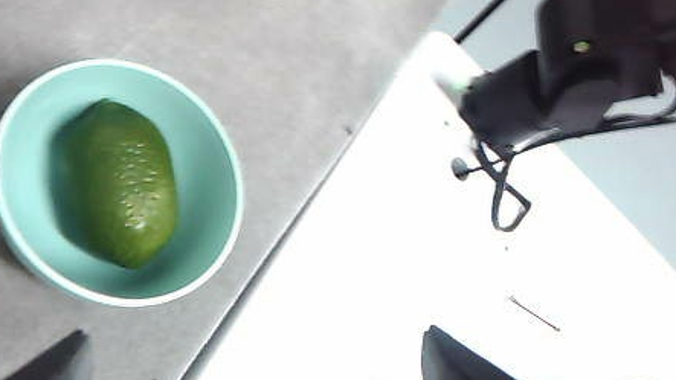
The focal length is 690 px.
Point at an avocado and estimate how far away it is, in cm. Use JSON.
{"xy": [115, 183], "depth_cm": 32.6}
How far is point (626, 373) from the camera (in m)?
0.558
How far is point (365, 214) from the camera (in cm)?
47.1
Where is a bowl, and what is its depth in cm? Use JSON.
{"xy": [8, 142], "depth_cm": 31.6}
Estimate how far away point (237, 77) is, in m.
0.451
